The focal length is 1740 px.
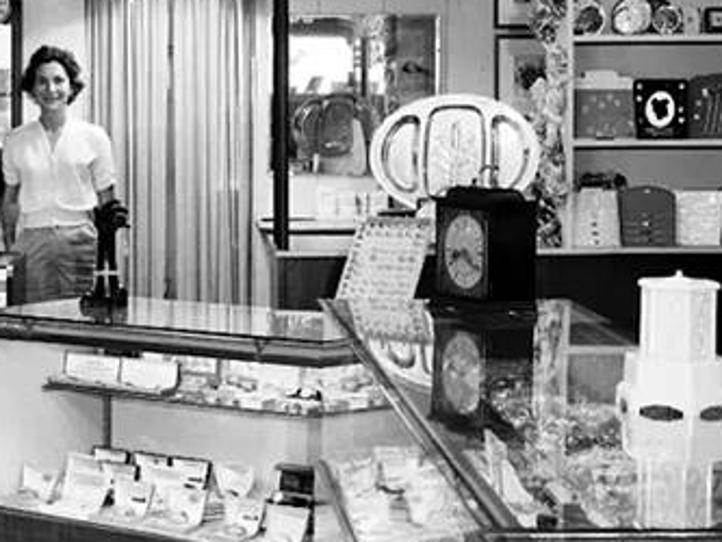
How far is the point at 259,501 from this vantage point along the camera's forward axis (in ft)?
13.8

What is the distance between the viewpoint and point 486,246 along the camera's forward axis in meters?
3.40

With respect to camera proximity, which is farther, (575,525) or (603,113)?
(603,113)

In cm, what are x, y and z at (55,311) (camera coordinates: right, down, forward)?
(-82, 11, 462)

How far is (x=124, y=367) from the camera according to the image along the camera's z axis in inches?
172

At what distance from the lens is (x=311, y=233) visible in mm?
7117

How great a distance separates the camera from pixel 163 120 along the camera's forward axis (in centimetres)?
952

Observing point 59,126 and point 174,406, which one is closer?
point 174,406

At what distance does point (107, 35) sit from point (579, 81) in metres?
3.51

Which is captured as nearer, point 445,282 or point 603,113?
point 445,282

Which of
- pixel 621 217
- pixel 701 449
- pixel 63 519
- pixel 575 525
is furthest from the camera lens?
pixel 621 217

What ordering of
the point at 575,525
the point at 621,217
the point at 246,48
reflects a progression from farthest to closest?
the point at 246,48 > the point at 621,217 > the point at 575,525

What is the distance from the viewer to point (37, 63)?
691 cm

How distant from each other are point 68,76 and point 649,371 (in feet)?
15.9

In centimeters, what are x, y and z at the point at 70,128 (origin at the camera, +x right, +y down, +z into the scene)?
(-119, -58, 707)

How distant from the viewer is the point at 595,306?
646cm

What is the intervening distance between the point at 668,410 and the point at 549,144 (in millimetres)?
4101

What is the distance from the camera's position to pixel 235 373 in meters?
4.22

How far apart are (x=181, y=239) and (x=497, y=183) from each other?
5825mm

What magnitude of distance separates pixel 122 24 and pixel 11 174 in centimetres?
245

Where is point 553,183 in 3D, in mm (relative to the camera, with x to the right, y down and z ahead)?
(697, -320, 6454)

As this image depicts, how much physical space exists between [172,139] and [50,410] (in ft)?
16.9

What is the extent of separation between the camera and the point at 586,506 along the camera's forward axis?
2033 millimetres
